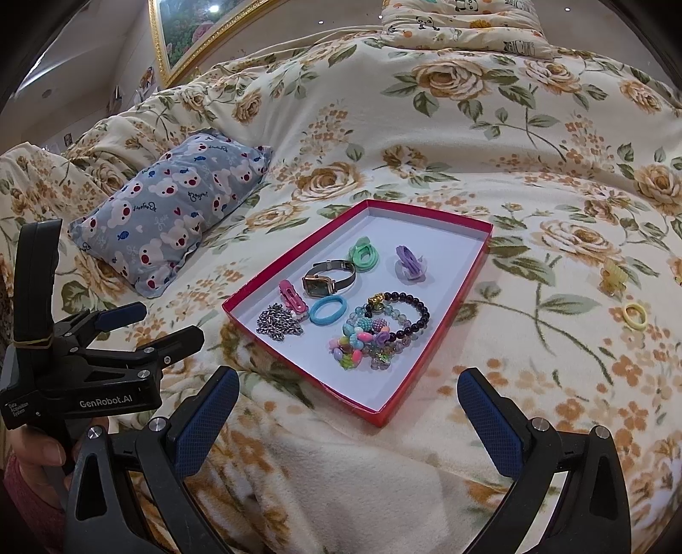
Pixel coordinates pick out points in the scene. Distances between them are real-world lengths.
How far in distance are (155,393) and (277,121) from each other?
774 millimetres

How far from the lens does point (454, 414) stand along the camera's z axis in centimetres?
16.1

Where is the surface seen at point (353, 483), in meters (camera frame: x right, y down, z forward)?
(0.004, 0.110, 0.122)

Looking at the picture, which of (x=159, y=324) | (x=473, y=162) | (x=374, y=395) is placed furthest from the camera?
(x=473, y=162)

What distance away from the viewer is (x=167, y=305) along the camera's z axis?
405mm

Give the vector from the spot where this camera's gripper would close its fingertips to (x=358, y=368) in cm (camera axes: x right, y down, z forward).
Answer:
(0.9, 2.8, 8.6)

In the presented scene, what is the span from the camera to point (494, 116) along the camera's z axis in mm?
403

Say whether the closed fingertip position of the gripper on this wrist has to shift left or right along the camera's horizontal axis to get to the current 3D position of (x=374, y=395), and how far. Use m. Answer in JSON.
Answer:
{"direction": "right", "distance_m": 0.021}

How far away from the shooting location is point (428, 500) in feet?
0.340

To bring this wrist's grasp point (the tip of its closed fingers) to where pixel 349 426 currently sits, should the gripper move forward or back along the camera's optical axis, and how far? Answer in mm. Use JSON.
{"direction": "forward", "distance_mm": 48}

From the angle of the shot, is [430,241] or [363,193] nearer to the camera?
[430,241]

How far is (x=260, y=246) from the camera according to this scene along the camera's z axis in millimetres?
471

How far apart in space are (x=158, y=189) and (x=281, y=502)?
654 mm

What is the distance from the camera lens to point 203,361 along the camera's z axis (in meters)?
0.285

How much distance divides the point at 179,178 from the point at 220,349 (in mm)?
494

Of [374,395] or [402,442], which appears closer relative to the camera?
[402,442]

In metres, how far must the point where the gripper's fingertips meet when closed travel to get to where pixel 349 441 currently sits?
0.067

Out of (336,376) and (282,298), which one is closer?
(336,376)

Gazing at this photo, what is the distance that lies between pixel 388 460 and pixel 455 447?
48 millimetres

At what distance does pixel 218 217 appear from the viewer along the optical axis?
0.639 metres

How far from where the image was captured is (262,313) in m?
0.289

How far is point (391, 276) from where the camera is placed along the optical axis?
0.299 meters

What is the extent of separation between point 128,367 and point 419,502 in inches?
6.88

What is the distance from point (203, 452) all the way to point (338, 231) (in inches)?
13.88

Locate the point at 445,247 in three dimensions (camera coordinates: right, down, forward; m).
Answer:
(0.130, -0.058, 0.323)

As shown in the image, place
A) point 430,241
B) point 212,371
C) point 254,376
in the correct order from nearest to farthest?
point 254,376, point 212,371, point 430,241

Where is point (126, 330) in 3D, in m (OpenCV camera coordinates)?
(-0.425, 0.075, 0.372)
